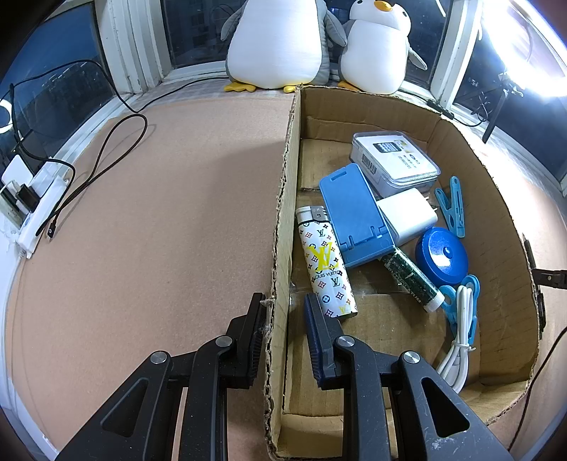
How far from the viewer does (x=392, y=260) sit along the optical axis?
0.131 m

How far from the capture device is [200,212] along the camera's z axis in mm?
170

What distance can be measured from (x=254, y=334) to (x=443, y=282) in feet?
0.429

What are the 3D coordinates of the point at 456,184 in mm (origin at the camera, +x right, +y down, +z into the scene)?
(158, -52, 150)

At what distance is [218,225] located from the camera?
0.163 m

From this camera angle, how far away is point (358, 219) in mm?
144

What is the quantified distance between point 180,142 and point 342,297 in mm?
241

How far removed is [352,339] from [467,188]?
0.592 ft

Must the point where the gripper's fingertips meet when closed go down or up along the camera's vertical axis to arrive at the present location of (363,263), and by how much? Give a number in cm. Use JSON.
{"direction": "up", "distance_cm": 2.0}

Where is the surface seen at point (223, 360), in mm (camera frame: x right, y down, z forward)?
(-23, 45, 71)

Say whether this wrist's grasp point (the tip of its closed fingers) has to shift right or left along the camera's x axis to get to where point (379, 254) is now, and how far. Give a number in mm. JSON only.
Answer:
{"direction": "right", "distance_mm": 61}

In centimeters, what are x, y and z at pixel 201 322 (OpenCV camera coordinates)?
(-5.4, 5.2, 12.7)

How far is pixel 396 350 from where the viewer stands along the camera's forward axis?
0.113m

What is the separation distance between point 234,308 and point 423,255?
13.7 cm

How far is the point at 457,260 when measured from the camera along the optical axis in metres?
0.130

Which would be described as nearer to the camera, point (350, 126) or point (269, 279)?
point (269, 279)

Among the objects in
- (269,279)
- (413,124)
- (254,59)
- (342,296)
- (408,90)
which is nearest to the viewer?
(342,296)

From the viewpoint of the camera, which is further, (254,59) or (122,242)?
(254,59)

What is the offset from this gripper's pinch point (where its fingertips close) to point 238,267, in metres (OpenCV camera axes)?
(-0.032, -0.017, 0.016)

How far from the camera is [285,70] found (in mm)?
263

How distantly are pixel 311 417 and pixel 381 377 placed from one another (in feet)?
0.205

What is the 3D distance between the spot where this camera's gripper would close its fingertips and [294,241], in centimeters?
4.1

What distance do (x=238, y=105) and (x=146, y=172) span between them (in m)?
0.164

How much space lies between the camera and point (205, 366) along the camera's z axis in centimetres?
6.3

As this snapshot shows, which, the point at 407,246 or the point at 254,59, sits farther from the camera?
the point at 254,59

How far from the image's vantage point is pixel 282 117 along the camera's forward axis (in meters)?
0.245

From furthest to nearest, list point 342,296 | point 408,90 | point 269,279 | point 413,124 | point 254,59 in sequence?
point 408,90 > point 254,59 > point 413,124 > point 269,279 > point 342,296
